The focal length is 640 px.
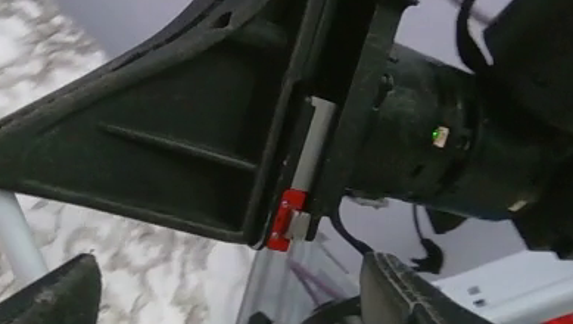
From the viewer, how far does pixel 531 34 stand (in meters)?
0.22

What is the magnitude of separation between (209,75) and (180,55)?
1.2 centimetres

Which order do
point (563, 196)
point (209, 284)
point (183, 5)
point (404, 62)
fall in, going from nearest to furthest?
point (404, 62)
point (563, 196)
point (209, 284)
point (183, 5)

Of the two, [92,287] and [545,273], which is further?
[545,273]

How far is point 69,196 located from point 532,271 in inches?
15.40

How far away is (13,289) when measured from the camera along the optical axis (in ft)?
1.37

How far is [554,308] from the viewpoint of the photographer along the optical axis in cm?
46.8

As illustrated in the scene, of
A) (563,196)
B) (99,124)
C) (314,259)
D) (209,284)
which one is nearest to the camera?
(99,124)

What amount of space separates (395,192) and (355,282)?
2.029 feet

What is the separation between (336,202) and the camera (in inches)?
7.73

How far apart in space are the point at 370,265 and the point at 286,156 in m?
0.06

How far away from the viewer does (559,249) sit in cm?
28.1

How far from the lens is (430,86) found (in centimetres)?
22.3

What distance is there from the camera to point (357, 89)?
18.9 centimetres

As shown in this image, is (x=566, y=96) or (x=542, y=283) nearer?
(x=566, y=96)

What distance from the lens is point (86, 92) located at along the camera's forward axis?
17.6 centimetres

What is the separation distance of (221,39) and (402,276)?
0.09 metres

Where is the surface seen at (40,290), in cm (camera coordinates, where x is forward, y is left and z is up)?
(11.2, 4.4, -2.3)

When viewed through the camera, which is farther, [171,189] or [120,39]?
[120,39]

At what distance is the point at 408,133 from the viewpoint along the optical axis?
0.713ft

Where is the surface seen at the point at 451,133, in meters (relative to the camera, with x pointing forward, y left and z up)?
(0.227, -0.058, 0.010)

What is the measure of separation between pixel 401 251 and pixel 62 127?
2.233 feet

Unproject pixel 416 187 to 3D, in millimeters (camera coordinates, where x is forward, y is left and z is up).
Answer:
(233, -47, -9)
